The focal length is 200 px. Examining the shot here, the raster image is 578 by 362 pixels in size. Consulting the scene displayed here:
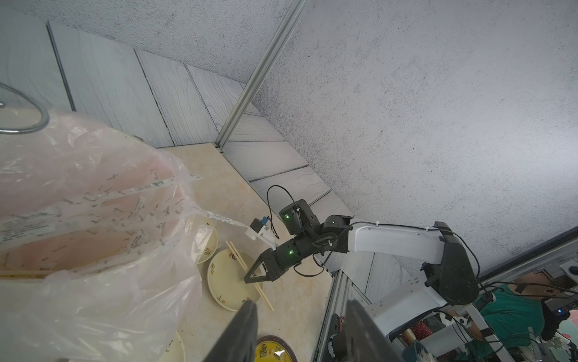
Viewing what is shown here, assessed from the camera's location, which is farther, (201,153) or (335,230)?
(201,153)

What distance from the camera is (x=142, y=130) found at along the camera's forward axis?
0.533 m

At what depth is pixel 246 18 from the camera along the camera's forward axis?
524mm

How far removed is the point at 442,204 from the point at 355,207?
0.271 meters

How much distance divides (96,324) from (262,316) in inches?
15.38

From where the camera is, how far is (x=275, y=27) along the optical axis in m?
0.621

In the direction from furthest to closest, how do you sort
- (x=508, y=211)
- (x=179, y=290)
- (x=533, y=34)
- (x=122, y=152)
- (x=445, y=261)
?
(x=508, y=211), (x=533, y=34), (x=445, y=261), (x=122, y=152), (x=179, y=290)

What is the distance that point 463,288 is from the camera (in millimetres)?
350

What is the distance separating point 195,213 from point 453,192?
2.374 ft

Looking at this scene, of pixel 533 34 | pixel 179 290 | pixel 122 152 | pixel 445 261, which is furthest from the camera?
pixel 533 34

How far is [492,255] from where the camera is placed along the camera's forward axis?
2.108 ft

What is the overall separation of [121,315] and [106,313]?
0.046 ft

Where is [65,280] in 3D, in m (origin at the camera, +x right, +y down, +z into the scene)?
(-0.173, 0.061, 0.150)

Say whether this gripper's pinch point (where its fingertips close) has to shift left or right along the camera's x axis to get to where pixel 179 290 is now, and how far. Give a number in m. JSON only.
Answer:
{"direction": "left", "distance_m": 0.134}

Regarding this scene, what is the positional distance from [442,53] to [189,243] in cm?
73.8

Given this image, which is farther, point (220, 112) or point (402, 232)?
point (220, 112)

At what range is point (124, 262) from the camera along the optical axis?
0.605 feet

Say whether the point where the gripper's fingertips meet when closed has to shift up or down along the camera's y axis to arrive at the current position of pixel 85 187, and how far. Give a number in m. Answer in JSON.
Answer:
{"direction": "up", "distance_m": 0.056}

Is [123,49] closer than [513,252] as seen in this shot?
Yes

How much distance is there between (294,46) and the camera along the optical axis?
2.203 feet

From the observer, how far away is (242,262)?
0.544m

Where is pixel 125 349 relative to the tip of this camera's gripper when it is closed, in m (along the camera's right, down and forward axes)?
(-0.150, 0.078, 0.080)

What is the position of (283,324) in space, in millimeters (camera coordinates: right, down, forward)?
(-33, 322, 526)

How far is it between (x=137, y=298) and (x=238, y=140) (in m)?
0.690

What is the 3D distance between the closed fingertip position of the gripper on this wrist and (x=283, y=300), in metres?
0.534

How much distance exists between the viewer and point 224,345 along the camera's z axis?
66 millimetres

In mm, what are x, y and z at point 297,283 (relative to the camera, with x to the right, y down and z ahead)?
(5, 275, 648)
